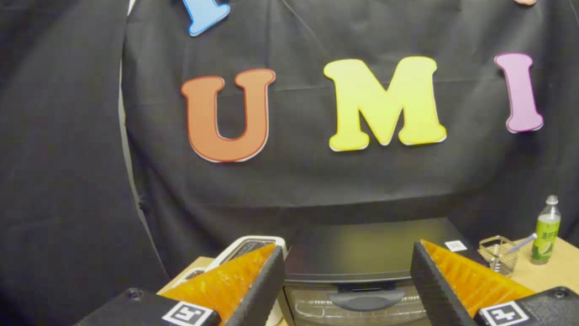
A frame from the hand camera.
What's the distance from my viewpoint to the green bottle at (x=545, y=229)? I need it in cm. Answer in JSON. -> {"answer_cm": 39.9}
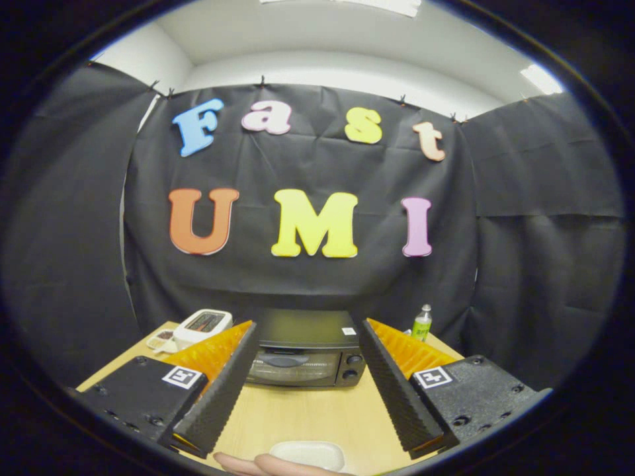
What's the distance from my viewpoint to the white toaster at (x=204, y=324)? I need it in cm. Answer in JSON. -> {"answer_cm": 48.4}
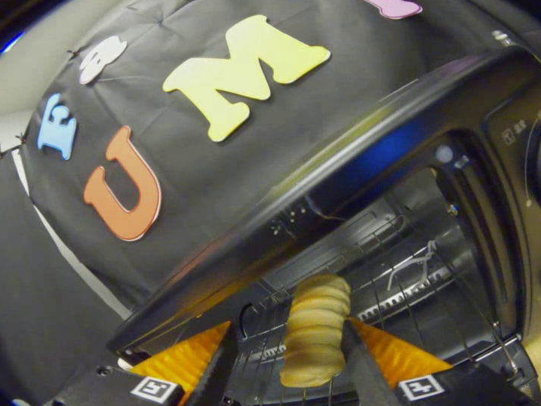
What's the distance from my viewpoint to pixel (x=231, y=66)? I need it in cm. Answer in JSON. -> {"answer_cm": 48.4}
